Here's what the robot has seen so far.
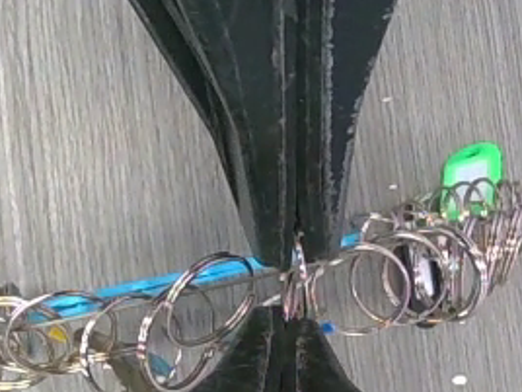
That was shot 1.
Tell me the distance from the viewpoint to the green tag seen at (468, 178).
29.5 centimeters.
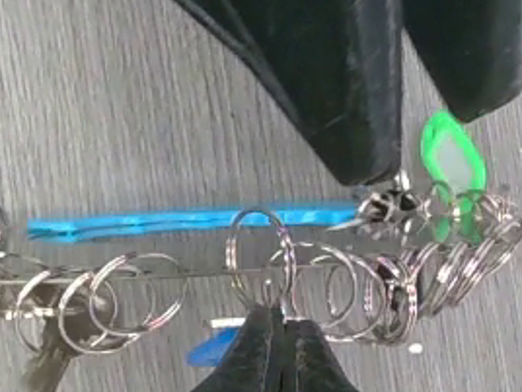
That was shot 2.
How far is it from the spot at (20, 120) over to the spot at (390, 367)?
16.8 centimeters.
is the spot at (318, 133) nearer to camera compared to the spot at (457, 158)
Yes.
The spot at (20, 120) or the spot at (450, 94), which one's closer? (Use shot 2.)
The spot at (450, 94).
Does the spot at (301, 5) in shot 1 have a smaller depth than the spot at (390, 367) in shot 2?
Yes.
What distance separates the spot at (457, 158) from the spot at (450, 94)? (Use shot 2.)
16.6 centimeters.
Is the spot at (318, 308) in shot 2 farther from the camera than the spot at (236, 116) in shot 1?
Yes.
